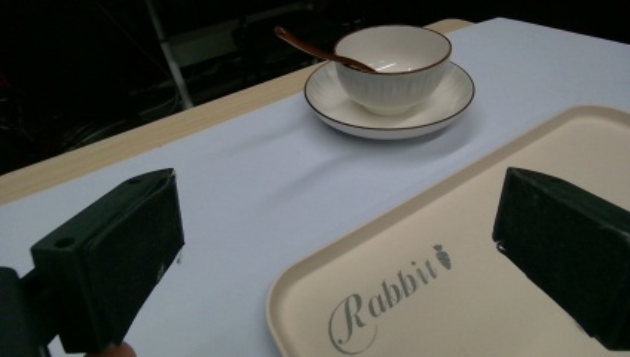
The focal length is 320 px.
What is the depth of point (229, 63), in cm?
199.3
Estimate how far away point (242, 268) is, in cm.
23.6
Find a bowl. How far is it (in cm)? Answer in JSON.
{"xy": [406, 51], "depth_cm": 36.0}
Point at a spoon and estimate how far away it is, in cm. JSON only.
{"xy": [286, 34], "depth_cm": 24.7}
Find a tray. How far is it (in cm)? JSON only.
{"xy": [348, 308], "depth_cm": 20.5}
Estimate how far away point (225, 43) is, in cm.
154.1
